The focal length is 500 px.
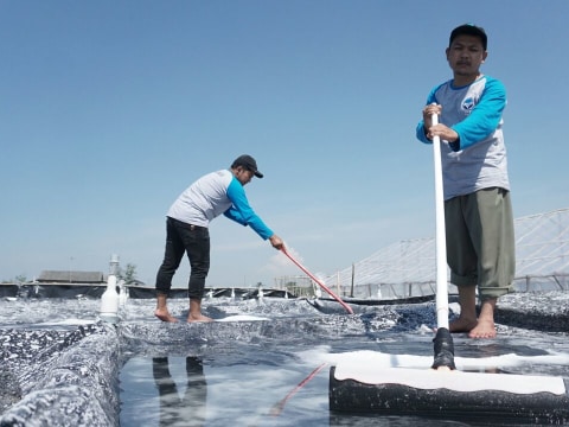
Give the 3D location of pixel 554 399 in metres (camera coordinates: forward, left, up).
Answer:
(0.81, -0.46, -0.31)

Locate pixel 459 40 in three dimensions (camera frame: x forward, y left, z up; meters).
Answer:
(2.20, -0.79, 0.78)

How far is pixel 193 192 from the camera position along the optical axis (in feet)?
10.6

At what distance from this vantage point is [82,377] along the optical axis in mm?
775

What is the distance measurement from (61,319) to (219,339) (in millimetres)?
1600

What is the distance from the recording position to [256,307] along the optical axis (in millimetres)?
4213

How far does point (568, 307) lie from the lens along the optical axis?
2352 mm

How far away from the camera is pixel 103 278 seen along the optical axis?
2259 centimetres

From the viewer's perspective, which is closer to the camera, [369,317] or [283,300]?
[369,317]

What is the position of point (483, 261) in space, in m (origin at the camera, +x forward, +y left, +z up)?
(2.09, -0.86, -0.21)

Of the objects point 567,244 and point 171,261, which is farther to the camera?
point 567,244

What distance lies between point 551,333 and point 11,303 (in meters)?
3.86

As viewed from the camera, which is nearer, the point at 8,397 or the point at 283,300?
the point at 8,397

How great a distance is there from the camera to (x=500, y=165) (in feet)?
7.17

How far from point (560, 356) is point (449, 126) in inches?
47.8

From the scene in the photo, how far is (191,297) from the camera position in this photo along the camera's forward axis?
293 centimetres

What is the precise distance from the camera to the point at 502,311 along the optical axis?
8.50 ft

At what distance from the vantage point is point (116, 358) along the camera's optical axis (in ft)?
4.49

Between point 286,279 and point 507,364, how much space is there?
21637 mm

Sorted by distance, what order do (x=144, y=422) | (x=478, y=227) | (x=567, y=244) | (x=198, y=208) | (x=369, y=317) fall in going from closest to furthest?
1. (x=144, y=422)
2. (x=478, y=227)
3. (x=369, y=317)
4. (x=198, y=208)
5. (x=567, y=244)

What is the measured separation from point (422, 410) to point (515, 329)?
5.98 ft

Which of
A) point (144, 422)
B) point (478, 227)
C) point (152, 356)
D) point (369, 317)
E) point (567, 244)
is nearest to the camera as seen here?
point (144, 422)

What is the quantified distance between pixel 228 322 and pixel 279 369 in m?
0.88
